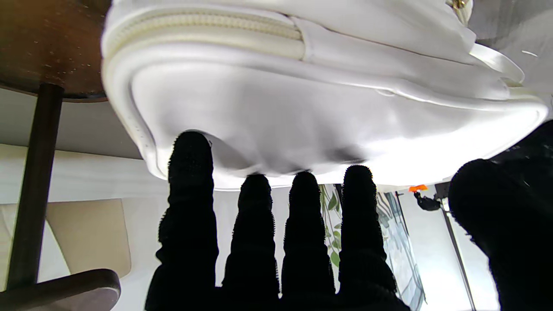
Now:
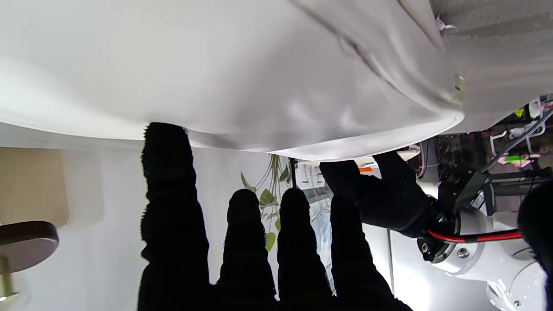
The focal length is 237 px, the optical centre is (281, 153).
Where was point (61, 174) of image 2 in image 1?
[122, 222]
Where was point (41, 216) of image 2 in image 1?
[104, 265]
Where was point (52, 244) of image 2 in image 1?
[114, 294]
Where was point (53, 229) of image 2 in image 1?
[115, 277]
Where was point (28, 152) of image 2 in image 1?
[94, 204]
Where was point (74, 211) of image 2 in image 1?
[136, 259]
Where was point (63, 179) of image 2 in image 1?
[125, 226]
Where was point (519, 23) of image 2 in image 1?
out of view
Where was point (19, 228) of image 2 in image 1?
[82, 278]
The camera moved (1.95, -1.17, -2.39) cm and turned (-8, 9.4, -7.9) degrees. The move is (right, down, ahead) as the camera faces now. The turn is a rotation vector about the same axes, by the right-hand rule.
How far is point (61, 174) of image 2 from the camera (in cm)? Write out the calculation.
Match in image 1: (122, 222)
Lens distortion: small
Corrected for the turn = (122, 222) rotated by (8, -9.4, 7.9) degrees = (56, 167)
Disparity in y = 167 - 174 = -7 px, too small to triangulate
Depth ≈ 34.8 cm
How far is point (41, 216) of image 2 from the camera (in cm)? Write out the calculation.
Match in image 1: (104, 265)
Lens distortion: too large to triangulate
Depth ≈ 32.1 cm
